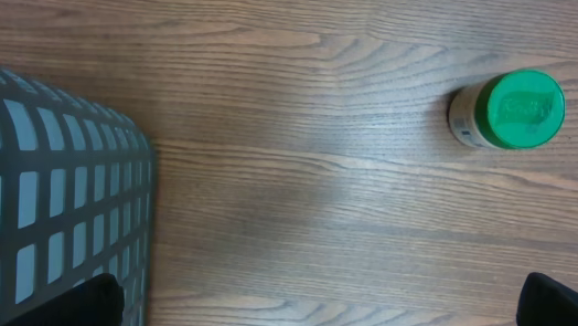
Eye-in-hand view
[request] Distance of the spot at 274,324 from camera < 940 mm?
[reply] yes
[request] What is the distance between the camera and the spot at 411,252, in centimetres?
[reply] 38.0 cm
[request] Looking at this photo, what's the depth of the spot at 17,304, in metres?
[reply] 0.175 m
